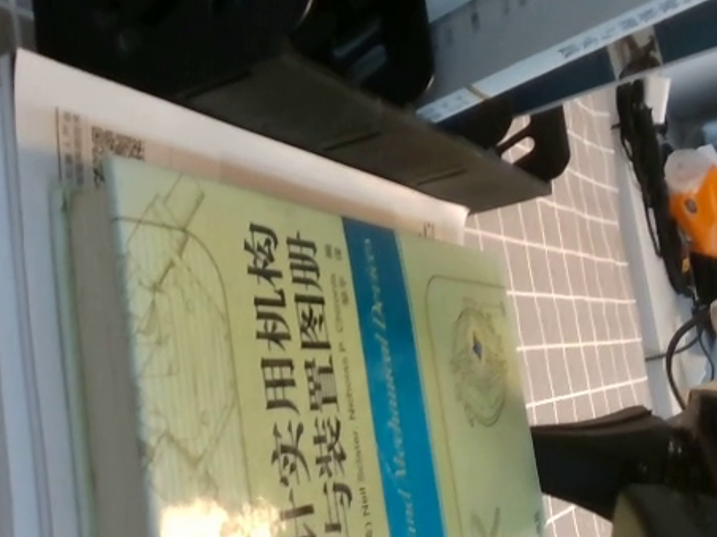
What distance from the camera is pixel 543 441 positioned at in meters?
0.453

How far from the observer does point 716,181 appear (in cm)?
112.0

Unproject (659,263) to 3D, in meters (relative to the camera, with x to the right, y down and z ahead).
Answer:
(0.322, -0.004, 1.046)

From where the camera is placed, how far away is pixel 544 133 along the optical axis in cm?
46.8

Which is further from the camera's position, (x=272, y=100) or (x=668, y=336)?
(x=668, y=336)

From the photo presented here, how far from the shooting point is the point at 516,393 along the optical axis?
1.441 ft

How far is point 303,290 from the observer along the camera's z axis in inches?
11.81

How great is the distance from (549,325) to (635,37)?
0.340 metres

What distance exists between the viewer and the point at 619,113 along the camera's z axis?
42.24 inches

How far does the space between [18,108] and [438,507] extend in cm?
19.8

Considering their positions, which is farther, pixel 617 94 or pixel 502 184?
pixel 617 94

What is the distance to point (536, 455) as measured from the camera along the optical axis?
1.484 ft

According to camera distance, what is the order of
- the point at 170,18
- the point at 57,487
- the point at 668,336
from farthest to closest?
1. the point at 668,336
2. the point at 170,18
3. the point at 57,487

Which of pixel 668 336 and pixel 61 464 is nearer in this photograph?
pixel 61 464

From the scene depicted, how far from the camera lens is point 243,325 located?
0.267 meters

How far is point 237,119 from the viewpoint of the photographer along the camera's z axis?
316 millimetres

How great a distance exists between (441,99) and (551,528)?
0.370 meters

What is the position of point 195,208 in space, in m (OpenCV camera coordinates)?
(-0.045, -0.017, 0.262)

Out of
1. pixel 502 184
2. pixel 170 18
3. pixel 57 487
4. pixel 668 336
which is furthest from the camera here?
pixel 668 336

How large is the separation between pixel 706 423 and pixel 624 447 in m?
0.037

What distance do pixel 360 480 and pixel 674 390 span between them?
0.751 metres

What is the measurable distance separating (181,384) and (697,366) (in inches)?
37.84

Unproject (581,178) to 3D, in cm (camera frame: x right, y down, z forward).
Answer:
(20.3, -8.2, 89.2)
